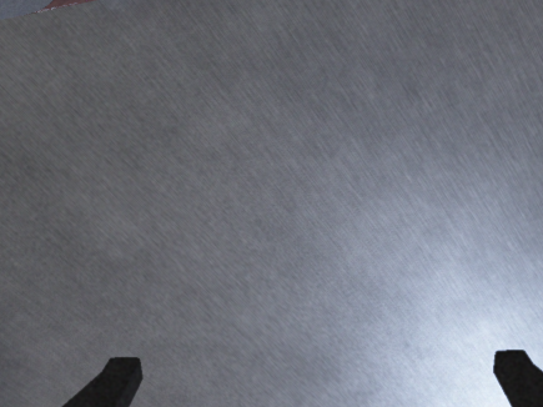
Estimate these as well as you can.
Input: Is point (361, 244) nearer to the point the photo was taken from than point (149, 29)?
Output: nope
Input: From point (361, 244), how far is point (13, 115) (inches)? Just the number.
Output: 8.3
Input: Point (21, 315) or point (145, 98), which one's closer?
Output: point (145, 98)
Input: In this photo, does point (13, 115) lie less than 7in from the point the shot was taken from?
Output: nope
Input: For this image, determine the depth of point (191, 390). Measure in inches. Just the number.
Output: 14.5
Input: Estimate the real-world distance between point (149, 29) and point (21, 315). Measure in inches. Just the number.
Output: 8.3
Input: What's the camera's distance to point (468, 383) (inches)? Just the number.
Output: 13.9
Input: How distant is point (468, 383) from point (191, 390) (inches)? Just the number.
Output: 8.0
